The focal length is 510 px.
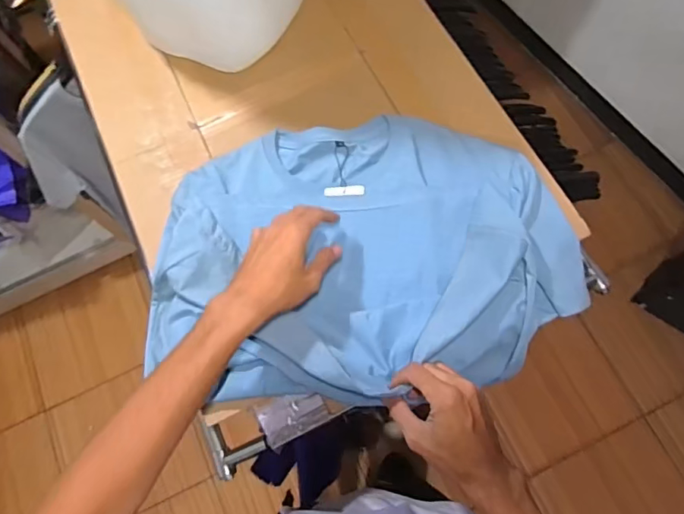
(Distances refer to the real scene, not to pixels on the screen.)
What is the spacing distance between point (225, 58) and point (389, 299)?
1.354 ft

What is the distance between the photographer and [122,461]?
1.393 ft

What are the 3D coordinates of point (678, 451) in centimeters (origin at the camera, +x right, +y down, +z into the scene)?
(96.6, 55.7, 142.4)

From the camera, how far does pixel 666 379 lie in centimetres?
148.2

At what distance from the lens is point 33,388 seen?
5.520 ft

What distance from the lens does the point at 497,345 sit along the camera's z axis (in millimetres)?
589

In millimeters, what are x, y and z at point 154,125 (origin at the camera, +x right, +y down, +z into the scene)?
(-259, -182, 728)

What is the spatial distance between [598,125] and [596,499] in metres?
1.177

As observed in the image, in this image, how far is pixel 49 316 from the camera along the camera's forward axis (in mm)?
1726

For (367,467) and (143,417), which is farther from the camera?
(367,467)

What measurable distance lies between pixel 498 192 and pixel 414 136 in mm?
133

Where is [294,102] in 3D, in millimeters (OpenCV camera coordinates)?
(-66, -217, 727)

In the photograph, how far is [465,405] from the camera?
0.480 meters

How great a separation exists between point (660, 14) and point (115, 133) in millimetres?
1495

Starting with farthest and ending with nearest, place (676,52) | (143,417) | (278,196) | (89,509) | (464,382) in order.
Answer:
(676,52), (278,196), (464,382), (143,417), (89,509)

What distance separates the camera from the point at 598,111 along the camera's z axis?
1691mm

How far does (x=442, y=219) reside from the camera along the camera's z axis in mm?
631

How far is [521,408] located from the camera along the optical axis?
149.7 cm

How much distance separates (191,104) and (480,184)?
0.416m

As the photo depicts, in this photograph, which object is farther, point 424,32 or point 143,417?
point 424,32

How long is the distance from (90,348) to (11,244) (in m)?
0.407

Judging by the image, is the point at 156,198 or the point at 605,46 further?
the point at 605,46

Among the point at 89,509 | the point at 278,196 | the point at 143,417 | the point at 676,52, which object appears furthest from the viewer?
the point at 676,52
